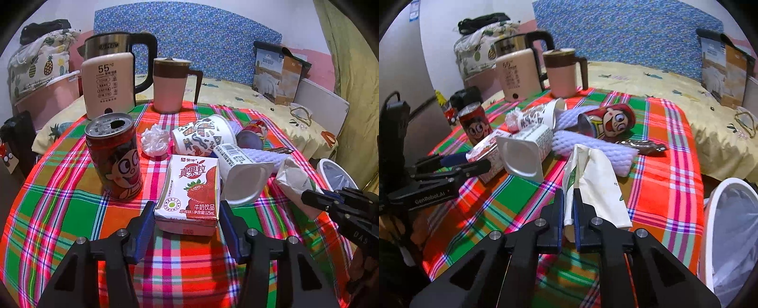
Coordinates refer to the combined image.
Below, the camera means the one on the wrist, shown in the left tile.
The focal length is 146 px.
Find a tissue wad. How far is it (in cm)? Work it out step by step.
Pixel: (155, 139)
Endpoints: (140, 141), (169, 140)
Apparent span = sqrt((169 - 140)^2 + (141 - 140)^2) = 29 px
Actual span ≈ 4.1 cm
Depth = focal length * actual span / apparent span = 146 * 4.1 / 29 = 20.6 cm
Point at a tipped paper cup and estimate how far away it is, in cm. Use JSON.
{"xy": [201, 134], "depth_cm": 19.4}
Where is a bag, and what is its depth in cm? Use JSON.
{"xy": [294, 175], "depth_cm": 14.7}
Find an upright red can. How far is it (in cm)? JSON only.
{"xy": [114, 156], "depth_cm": 11.3}
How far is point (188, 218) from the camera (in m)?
0.106
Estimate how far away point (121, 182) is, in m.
0.134
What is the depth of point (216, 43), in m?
1.008
